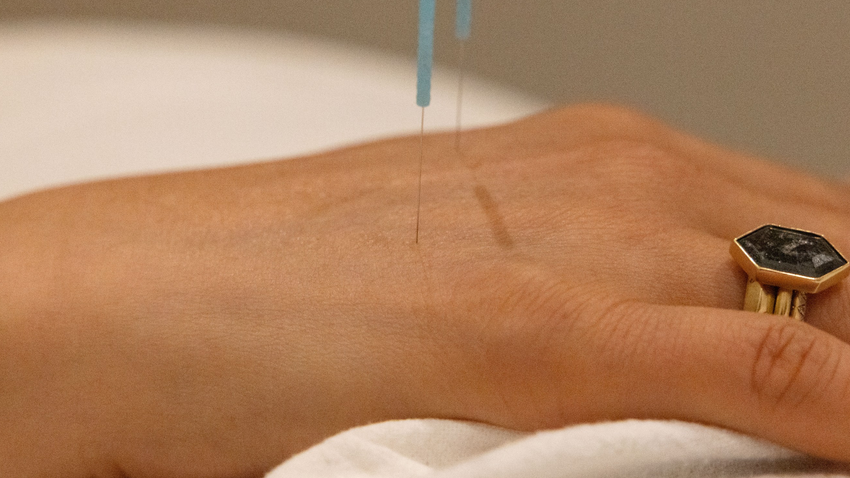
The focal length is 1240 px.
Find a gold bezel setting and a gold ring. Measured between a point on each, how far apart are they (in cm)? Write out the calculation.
Gold bezel setting: at (784, 274), depth ~ 19.2 cm
Gold ring: at (785, 268), depth ~ 19.3 cm
Difference in the image plane ~ 0.1 cm
Depth difference = 19.3 - 19.2 = 0.1 cm
Distance = sqrt(difference in the image plane**2 + depth difference**2) = sqrt(0.1**2 + 0.1**2) = 0.1 cm
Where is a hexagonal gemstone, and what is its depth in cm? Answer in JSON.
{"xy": [792, 251], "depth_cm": 19.7}
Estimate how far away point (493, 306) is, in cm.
18.9
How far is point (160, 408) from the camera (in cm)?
19.4
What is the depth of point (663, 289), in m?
0.198
